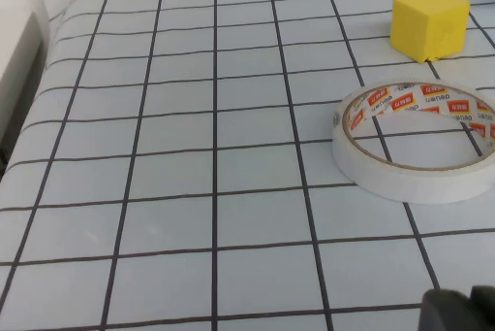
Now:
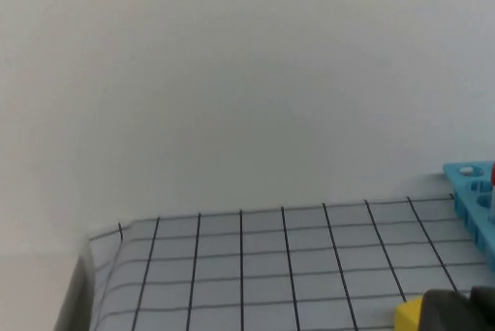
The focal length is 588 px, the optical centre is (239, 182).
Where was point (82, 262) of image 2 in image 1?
[36, 20]
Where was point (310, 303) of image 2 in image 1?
[293, 22]
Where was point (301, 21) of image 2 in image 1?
out of view
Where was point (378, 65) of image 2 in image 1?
out of view
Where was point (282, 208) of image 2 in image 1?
out of view
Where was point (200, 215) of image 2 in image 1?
out of view
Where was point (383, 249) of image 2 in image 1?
out of view
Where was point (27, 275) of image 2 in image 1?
out of view
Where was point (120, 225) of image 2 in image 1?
out of view
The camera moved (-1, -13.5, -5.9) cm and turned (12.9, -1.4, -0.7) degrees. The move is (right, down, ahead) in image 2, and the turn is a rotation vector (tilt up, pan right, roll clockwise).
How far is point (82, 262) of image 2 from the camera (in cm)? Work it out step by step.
Match in image 1: (36, 20)
Lens distortion: small
Corrected for the turn = (36, 20) rotated by (-12.9, 1.4, 0.7) degrees = (60, 155)
Shift in y = 155 - 262 = -107 px
Pixels from centre = 155 - 182 = -27 px
Depth = (focal length × move down - pixels from centre × move ahead) / shift = (588 × (-13.5) - (-27) × (-5.9)) / (-107) = (-7938 - 159.3) / (-107) = -8097.3 / (-107) = 75.7 cm
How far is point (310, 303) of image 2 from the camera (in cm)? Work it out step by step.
Match in image 1: (293, 22)
Lens distortion: small
Corrected for the turn = (293, 22) rotated by (-12.9, 1.4, 0.7) degrees = (307, 159)
Shift in y = 159 - 303 = -144 px
Pixels from centre = 159 - 182 = -23 px
Depth = (focal length × move down - pixels from centre × move ahead) / shift = (588 × (-13.5) - (-23) × (-5.9)) / (-144) = (-7938 - 135.7) / (-144) = -8073.7 / (-144) = 56.1 cm
